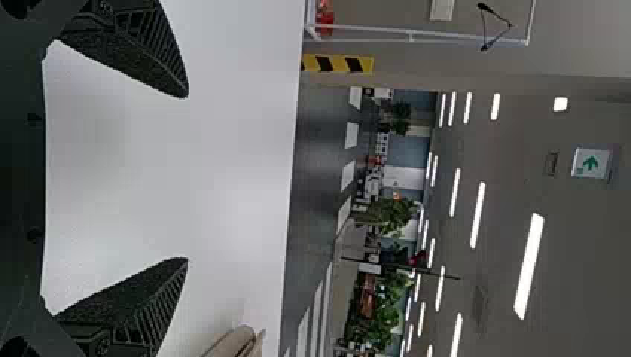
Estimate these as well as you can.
How big is the depth gap between point (487, 228) and the towel at (237, 341) (m)? Round it.
=> ~5.1 m
How much farther than point (564, 73) is point (490, 137) from the camera (m)? Round it.
=> ~4.3 m
How far is point (530, 225) from where the picture was taken (m)? Round it.
=> ~3.9 m
Depth to point (110, 95), please. In m, please. Round it.
=> ~0.2 m
Which lies at a shorter distance from the camera: point (395, 158) or point (55, 58)?
=> point (55, 58)
